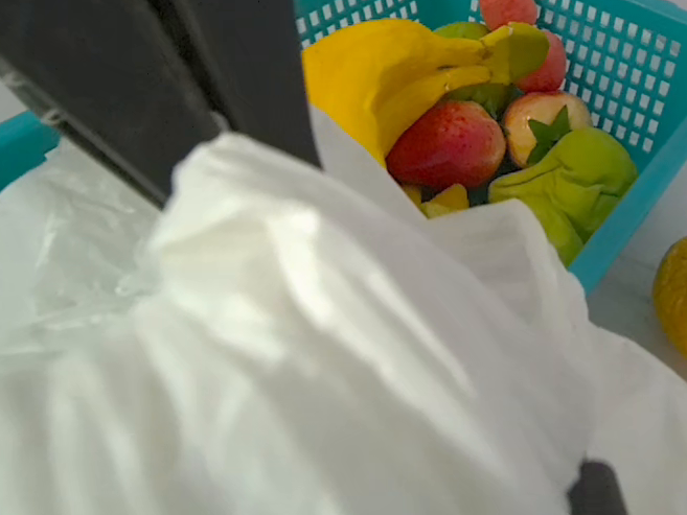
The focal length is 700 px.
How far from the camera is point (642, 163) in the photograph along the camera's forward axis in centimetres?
45.0

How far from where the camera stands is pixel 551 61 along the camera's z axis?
0.43 m

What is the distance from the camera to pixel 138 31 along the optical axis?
10.2 centimetres

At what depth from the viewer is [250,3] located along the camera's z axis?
0.342 ft

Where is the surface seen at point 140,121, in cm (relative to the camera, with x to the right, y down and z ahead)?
(-2.5, -1.8, 10.4)

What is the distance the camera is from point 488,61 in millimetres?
421

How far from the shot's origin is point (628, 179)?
1.231 feet

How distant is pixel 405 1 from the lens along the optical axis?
49.7cm

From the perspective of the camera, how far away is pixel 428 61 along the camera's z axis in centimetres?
40.9

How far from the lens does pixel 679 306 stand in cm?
34.2
